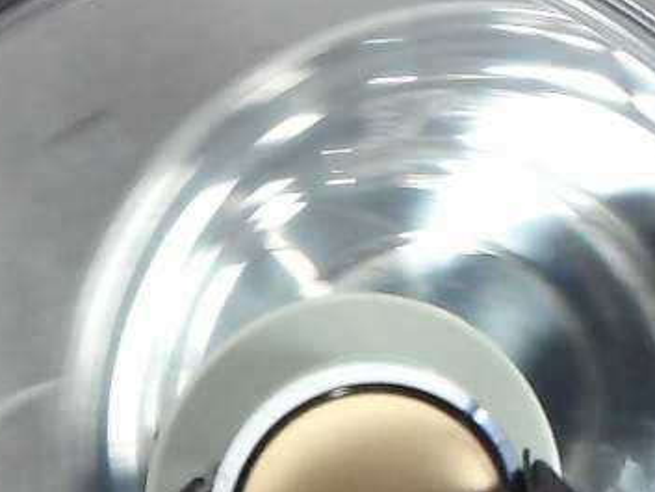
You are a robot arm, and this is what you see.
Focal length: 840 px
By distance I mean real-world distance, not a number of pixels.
Q: Between point [58, 203] and point [39, 234], how far is it?
A: 0.017 m
Q: How much distance separates the camera from point [410, 450]?
A: 0.103 m
Q: Point [73, 2] and point [435, 342]: which one is nearer to the camera?
A: Point [435, 342]
Q: What's the distance to point [39, 234] from the camera position?
A: 0.352 m
Q: How far does the camera sit from point [58, 203]?
A: 0.345 m
